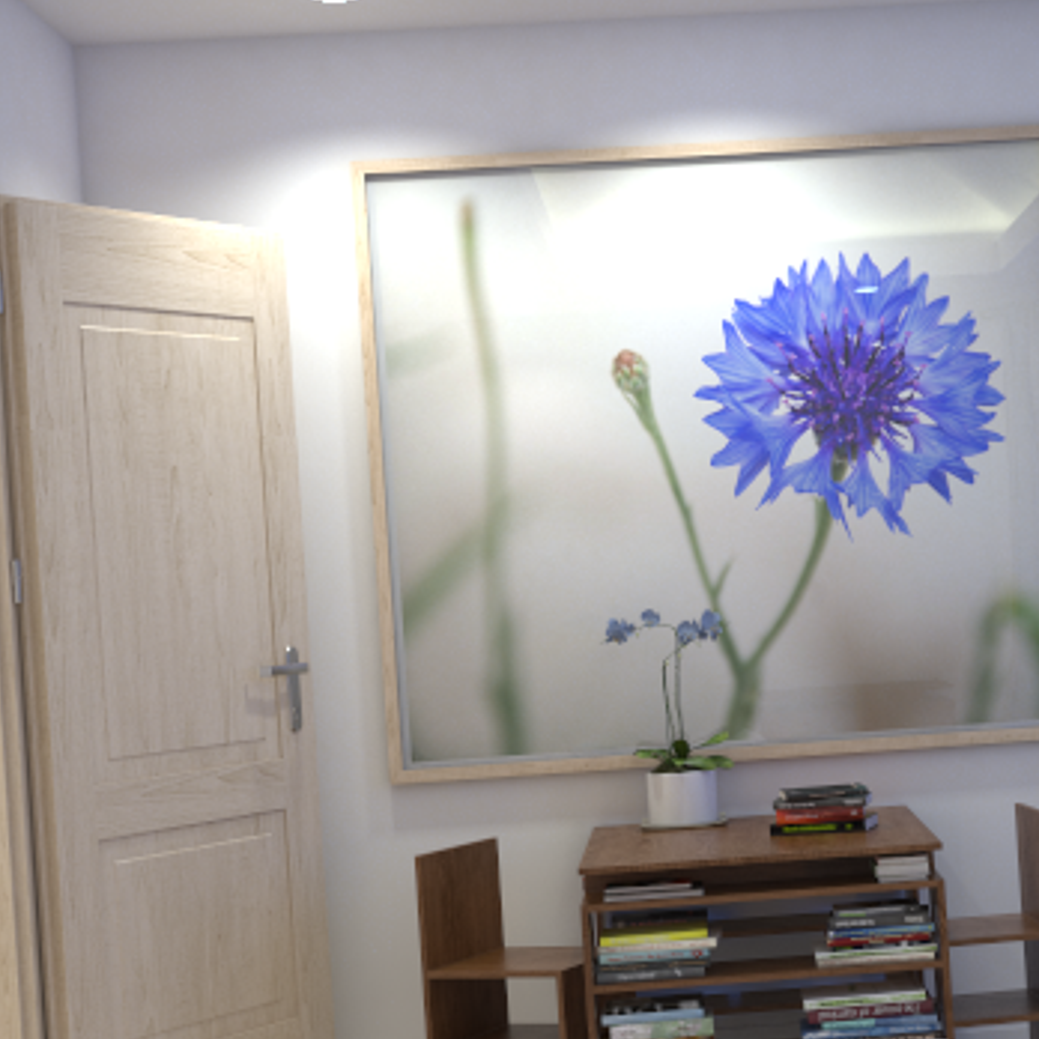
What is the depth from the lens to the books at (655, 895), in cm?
543.8
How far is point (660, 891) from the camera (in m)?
5.43
